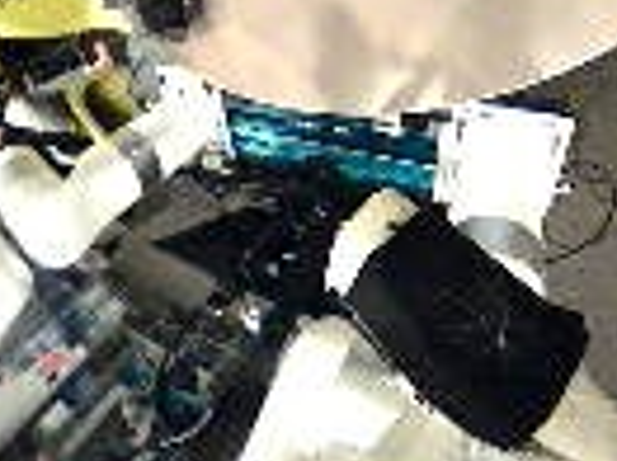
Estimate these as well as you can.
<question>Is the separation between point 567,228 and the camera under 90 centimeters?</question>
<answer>No.</answer>
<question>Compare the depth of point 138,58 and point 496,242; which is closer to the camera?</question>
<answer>Point 496,242.</answer>
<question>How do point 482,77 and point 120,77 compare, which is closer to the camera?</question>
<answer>Point 482,77.</answer>
